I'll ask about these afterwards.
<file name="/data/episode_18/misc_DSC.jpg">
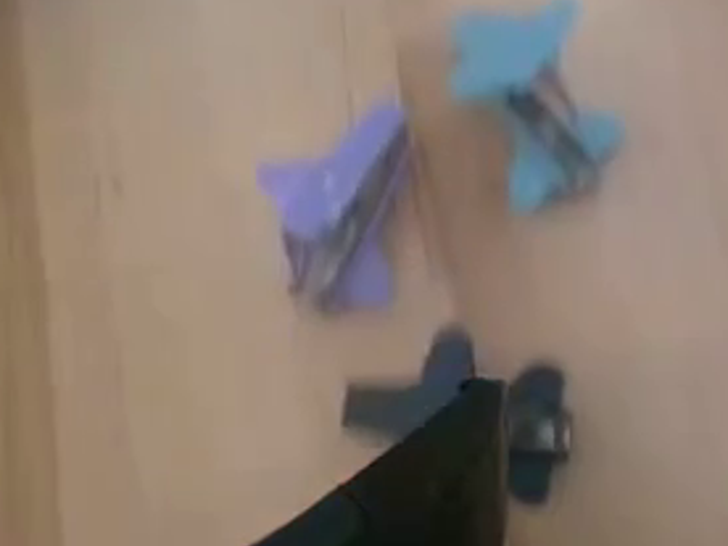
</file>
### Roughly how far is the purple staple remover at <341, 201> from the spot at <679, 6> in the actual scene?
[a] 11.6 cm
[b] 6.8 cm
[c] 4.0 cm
a

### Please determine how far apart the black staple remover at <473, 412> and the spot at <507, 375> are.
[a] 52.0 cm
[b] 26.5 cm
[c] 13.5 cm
c

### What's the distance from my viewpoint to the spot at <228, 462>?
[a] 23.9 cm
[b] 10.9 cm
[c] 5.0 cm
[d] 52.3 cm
a

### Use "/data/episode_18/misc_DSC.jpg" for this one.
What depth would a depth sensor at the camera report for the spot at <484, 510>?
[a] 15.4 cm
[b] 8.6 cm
b

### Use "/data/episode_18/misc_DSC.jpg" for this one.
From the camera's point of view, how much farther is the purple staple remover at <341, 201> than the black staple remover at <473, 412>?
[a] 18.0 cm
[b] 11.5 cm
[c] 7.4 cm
b

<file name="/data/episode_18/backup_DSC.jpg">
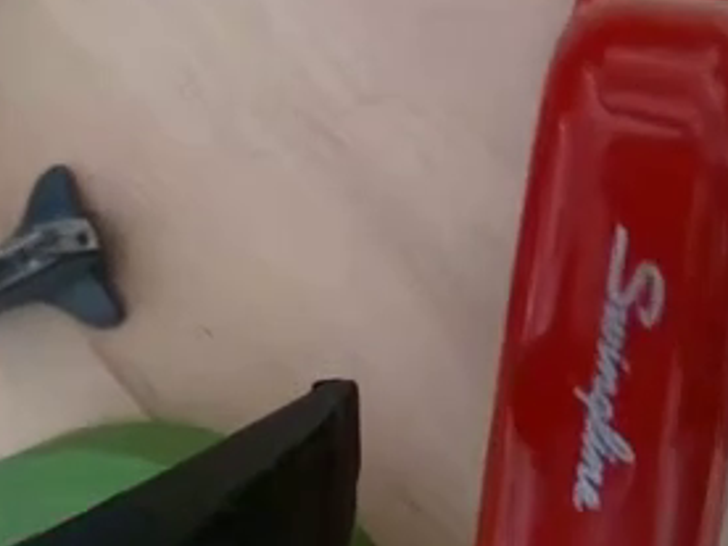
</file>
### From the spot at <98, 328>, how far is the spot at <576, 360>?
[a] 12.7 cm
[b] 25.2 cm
a

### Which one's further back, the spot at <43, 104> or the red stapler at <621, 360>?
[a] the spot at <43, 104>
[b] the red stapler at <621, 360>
a

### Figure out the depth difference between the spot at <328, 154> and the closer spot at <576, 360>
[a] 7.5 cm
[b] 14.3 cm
a

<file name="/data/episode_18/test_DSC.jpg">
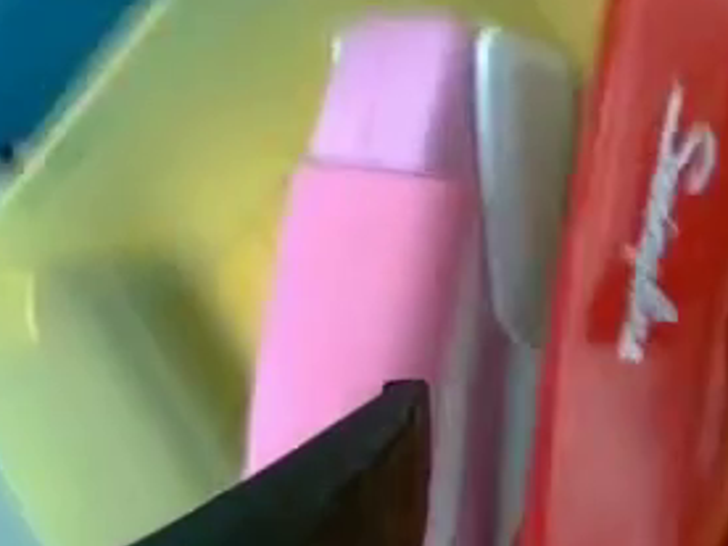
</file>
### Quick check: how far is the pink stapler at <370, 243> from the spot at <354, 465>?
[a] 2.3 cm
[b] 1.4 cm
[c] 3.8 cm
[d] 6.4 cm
d

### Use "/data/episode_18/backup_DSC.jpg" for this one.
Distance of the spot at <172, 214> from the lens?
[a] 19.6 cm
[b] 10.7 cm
a

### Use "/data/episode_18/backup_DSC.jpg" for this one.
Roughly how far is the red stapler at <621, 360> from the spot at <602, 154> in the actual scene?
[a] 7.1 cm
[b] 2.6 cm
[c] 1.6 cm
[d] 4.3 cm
b

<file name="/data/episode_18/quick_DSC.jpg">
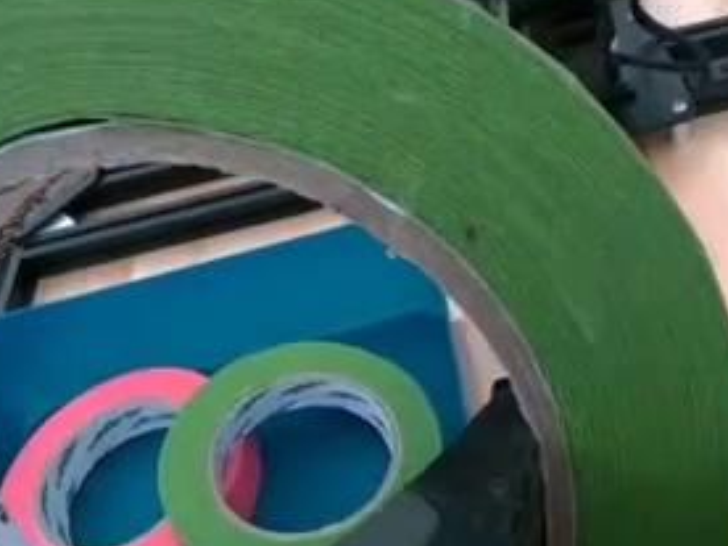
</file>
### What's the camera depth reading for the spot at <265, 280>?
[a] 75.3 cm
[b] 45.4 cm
b

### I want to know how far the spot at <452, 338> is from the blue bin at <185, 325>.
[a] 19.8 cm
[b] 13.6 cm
b

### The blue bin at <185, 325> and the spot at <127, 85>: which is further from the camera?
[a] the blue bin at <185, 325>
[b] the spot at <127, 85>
a

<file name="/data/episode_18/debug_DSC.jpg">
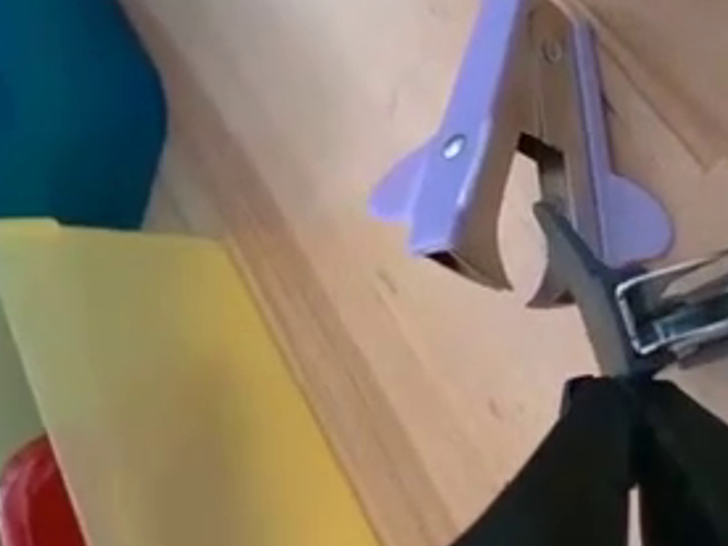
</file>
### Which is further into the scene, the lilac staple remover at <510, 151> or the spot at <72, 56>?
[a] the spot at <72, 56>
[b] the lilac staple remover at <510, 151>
a

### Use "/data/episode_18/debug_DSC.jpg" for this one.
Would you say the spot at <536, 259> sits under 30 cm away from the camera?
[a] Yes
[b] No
a

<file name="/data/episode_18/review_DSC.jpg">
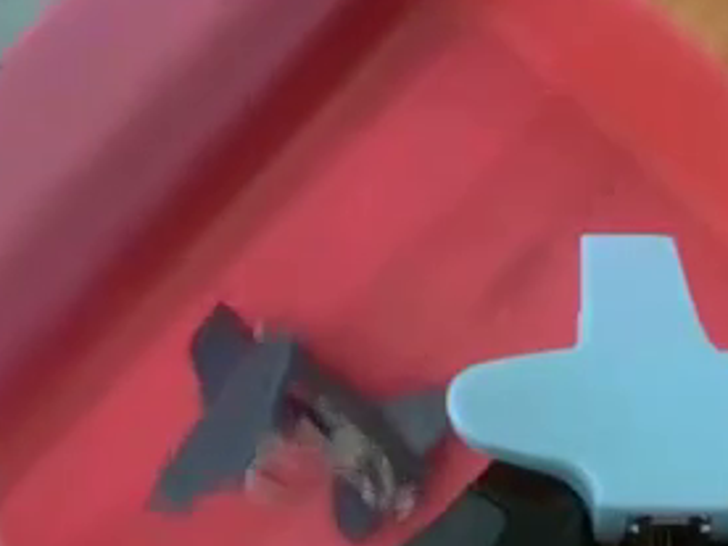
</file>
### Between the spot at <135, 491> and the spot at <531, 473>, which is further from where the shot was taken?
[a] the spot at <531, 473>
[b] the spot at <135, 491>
b

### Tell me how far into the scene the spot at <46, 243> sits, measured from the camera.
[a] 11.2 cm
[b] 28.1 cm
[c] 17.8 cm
c

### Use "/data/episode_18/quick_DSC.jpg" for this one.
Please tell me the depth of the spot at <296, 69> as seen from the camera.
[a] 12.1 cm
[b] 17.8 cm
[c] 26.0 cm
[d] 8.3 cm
d

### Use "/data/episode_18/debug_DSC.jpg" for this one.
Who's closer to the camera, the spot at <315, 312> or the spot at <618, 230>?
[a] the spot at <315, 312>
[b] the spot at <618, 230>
b

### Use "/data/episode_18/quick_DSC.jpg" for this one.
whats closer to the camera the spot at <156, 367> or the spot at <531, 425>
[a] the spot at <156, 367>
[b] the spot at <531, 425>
b

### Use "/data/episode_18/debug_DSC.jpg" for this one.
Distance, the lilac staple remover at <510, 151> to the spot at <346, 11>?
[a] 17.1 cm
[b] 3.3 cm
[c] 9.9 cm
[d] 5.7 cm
c

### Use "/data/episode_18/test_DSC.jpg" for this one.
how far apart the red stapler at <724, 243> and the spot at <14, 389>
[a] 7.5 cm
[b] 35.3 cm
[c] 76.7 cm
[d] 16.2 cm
d

